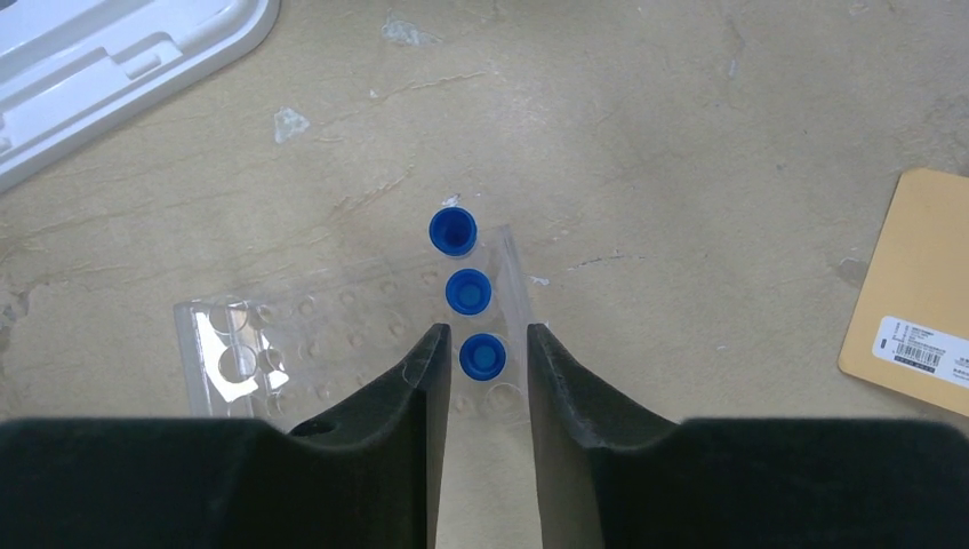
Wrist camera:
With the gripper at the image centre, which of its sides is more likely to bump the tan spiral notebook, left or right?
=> Right.
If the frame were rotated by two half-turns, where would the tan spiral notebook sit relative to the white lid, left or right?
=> Right.
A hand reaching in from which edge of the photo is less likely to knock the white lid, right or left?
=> Right.
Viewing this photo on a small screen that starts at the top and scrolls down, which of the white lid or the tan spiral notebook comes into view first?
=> The white lid.
